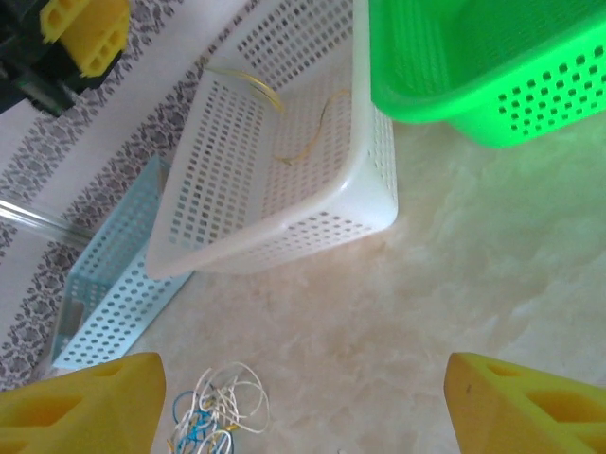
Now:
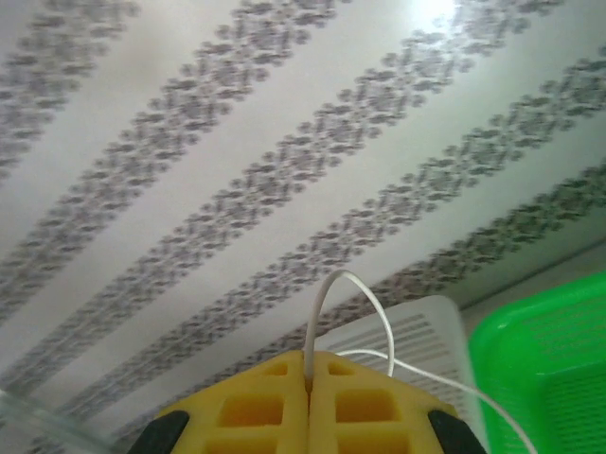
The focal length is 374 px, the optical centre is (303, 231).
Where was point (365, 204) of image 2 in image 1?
out of view
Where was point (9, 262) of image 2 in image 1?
out of view
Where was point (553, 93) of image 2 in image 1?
out of view
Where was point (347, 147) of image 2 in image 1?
out of view
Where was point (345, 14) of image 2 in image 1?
out of view
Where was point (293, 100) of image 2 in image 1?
out of view
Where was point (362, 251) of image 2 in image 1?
out of view
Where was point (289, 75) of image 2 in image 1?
out of view
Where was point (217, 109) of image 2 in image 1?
out of view
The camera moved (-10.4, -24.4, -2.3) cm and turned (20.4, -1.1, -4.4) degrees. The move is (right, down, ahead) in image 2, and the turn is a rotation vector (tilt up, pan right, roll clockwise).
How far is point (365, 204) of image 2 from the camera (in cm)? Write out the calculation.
In image 1: out of view, so can't triangulate
Depth: about 50.2 cm
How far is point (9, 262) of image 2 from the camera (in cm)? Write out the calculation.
In image 1: out of view, so can't triangulate
Depth: about 58.2 cm
